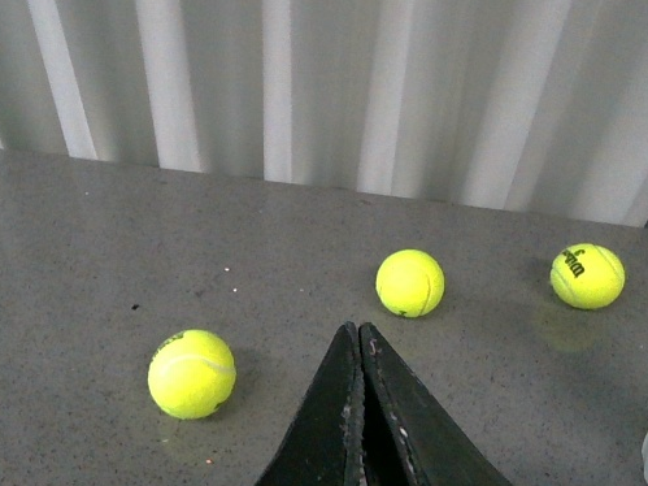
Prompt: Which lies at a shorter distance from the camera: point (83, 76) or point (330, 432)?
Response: point (330, 432)

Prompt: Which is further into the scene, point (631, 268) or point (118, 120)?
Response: point (118, 120)

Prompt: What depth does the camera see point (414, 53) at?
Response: 60.6 cm

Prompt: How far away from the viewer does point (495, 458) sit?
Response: 40.7 cm

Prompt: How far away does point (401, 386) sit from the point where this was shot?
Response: 8.0 cm

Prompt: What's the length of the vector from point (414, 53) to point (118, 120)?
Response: 42.8 cm

